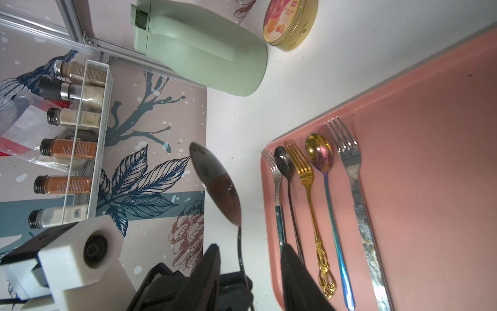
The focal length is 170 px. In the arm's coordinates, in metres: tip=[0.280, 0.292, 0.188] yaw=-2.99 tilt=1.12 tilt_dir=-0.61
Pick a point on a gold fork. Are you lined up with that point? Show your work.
Gold fork: at (304, 170)
Where the gripper would land if lowered vertically: (383, 224)
Error right in the image ≈ -0.094 m
Error up in the image ≈ 0.065 m
Image right, in the arm's axes = (cos(yaw), sin(yaw)) = (cos(-2.99), sin(-2.99)) = (-0.989, -0.151)
Image up, in the arm's axes = (-sin(yaw), cos(yaw)) = (0.151, -0.989)
Move = error right * image right + error up * image up = -0.094 * (-0.989, -0.151) + 0.065 * (0.151, -0.989) = (0.103, -0.050) m
New position = tip + move = (0.280, 0.292) + (0.103, -0.050) = (0.383, 0.242) m
Length of the move = sqrt(0.103^2 + (-0.050)^2) = 0.114 m
Lined up (within 0.02 m)? 0.114 >= 0.02, so no
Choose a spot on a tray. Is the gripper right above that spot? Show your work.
Tray: at (422, 123)
Where the gripper would land if lowered vertically: (383, 224)
Error right in the image ≈ 0.046 m
Error up in the image ≈ 0.094 m
Image right, in the arm's axes = (cos(yaw), sin(yaw)) = (cos(-2.99), sin(-2.99)) = (-0.989, -0.151)
Image up, in the arm's axes = (-sin(yaw), cos(yaw)) = (0.151, -0.989)
Move = error right * image right + error up * image up = 0.046 * (-0.989, -0.151) + 0.094 * (0.151, -0.989) = (-0.031, -0.100) m
New position = tip + move = (0.280, 0.292) + (-0.031, -0.100) = (0.249, 0.192) m
Length of the move = sqrt((-0.031)^2 + (-0.100)^2) = 0.105 m
Lined up (within 0.02 m)? 0.105 >= 0.02, so no
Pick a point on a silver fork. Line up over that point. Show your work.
Silver fork: at (270, 158)
Where the gripper would land if lowered vertically: (383, 224)
Error right in the image ≈ -0.180 m
Error up in the image ≈ 0.096 m
Image right, in the arm's axes = (cos(yaw), sin(yaw)) = (cos(-2.99), sin(-2.99)) = (-0.989, -0.151)
Image up, in the arm's axes = (-sin(yaw), cos(yaw)) = (0.151, -0.989)
Move = error right * image right + error up * image up = -0.180 * (-0.989, -0.151) + 0.096 * (0.151, -0.989) = (0.193, -0.068) m
New position = tip + move = (0.280, 0.292) + (0.193, -0.068) = (0.473, 0.224) m
Length of the move = sqrt(0.193^2 + (-0.068)^2) = 0.205 m
Lined up before moving (within 0.02 m)? 0.205 >= 0.02, so no
